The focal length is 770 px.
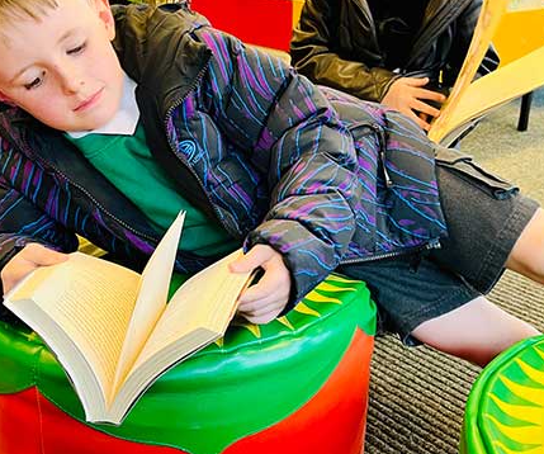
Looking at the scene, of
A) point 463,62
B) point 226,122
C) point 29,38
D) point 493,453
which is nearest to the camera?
point 493,453

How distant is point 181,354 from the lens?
2.05ft

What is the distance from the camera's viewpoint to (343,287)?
88cm

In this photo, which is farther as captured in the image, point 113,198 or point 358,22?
point 358,22

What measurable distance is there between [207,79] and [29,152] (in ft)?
0.73

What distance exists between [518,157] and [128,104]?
5.54ft

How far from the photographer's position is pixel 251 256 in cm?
71

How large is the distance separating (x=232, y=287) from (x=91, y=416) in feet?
0.54

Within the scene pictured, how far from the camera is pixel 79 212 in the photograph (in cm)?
96

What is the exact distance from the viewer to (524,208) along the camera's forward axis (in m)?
0.95

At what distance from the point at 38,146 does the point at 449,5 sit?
0.85 m

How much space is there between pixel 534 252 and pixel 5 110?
66 cm

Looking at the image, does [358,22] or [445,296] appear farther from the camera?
[358,22]

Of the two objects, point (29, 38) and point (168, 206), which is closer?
point (29, 38)

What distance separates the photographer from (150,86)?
88cm

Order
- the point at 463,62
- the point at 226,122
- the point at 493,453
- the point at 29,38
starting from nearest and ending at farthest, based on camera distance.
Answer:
the point at 493,453
the point at 29,38
the point at 226,122
the point at 463,62

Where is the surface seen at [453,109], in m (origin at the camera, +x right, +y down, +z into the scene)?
(0.29, -0.19, 1.24)

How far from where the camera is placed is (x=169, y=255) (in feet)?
2.34

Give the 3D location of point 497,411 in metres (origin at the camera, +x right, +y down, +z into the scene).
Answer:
(0.20, 0.16, 0.66)

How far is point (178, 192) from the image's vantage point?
941 millimetres

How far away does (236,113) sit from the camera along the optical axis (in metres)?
0.91

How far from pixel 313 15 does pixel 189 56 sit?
29.6 inches

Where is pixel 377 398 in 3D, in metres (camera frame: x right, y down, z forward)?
(0.16, 0.27, 1.18)
